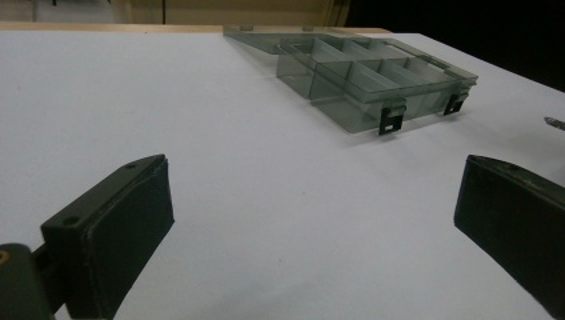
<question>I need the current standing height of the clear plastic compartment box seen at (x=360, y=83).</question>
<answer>It stands 4.4 cm high.</answer>
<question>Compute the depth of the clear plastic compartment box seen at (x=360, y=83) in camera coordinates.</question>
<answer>That's 28.7 cm.</answer>
